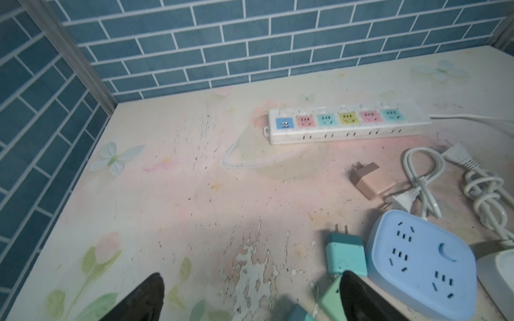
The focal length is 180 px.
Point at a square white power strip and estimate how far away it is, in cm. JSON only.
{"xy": [395, 118], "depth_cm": 33.8}
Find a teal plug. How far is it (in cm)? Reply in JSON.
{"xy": [345, 248], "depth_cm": 22.5}
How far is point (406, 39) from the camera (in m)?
0.52
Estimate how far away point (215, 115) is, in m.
0.45
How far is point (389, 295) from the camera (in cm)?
21.6
